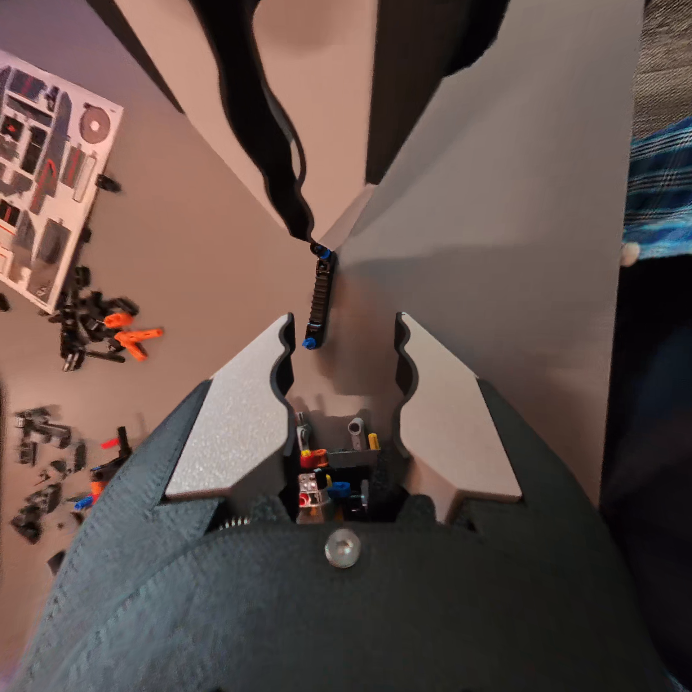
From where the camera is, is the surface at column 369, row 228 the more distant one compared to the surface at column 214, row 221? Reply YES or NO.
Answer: NO
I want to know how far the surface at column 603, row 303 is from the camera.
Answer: It's about 13.0 cm away.
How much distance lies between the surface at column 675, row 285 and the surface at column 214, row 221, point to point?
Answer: Straight line: 23.5 cm.
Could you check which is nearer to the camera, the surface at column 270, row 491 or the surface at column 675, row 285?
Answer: Looks like the surface at column 270, row 491.
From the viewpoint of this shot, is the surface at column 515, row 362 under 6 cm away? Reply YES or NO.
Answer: NO
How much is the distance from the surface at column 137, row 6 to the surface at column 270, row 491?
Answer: I get 11.2 cm.
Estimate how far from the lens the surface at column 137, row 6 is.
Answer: Close to 6.3 cm.
